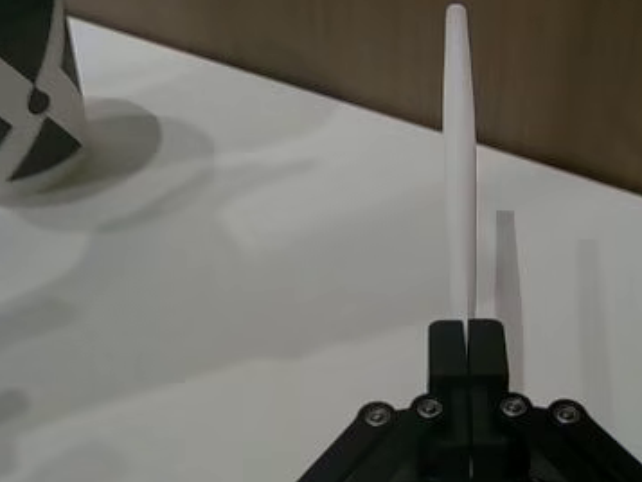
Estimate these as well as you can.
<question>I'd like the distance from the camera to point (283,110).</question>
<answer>About 15.3 inches from the camera.</answer>
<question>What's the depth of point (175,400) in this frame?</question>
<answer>10.1 inches or so.</answer>
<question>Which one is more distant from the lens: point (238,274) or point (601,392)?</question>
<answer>It would be point (238,274).</answer>
